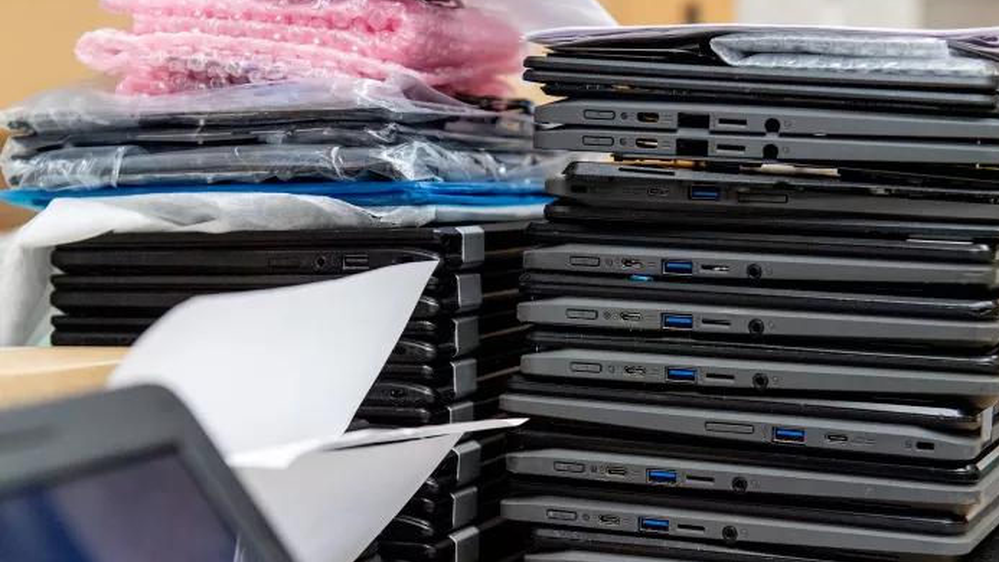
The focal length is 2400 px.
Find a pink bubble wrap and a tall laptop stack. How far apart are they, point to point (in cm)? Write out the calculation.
Pink bubble wrap: pixel (293, 38), depth ≈ 112.6 cm
Tall laptop stack: pixel (792, 376), depth ≈ 104.1 cm
Offset across the image ≈ 27.5 cm
Depth offset = 112.6 − 104.1 = 8.5 cm
Distance = √(offset across the image² + depth offset²) = √(27.5² + 8.5²) = 28.8 cm
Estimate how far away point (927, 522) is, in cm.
103.1
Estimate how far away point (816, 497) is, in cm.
105.0
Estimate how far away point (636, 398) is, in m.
1.072
